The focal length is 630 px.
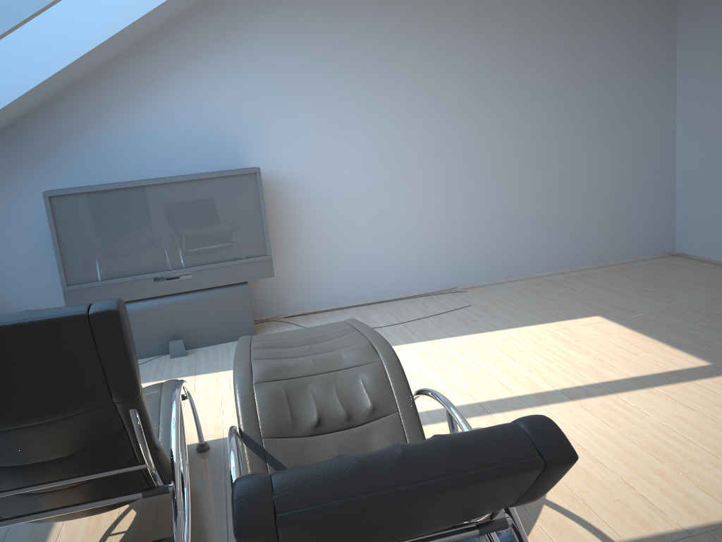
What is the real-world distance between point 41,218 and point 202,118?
1602 millimetres

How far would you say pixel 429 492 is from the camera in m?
1.28

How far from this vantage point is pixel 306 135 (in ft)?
18.7

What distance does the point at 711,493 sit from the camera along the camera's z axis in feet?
8.69

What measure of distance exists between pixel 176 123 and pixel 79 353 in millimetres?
4118

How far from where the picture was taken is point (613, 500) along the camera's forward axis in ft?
8.76

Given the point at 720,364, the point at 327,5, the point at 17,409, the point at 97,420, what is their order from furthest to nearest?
the point at 327,5
the point at 720,364
the point at 97,420
the point at 17,409

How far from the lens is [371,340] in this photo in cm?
285

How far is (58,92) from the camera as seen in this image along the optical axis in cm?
514

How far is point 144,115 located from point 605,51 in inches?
176

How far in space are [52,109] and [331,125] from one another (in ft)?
7.72

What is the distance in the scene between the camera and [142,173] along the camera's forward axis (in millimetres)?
5450

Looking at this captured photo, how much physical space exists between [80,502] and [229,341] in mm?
3177

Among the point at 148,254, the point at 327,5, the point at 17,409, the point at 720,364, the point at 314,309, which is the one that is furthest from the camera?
the point at 314,309

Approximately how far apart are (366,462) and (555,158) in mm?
5589

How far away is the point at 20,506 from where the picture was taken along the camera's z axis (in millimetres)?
2177

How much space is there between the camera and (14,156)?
520cm

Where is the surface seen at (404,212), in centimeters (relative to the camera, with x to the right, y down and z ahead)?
(42, -56, 606)

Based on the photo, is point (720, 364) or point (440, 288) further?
point (440, 288)

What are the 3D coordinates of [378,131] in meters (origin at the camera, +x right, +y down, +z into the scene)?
(0.17, -1.31, 5.86)

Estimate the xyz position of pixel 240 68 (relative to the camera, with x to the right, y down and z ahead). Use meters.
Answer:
(-1.06, -1.77, 5.48)

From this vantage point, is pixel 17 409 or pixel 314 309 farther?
pixel 314 309

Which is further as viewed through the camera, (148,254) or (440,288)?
(440,288)
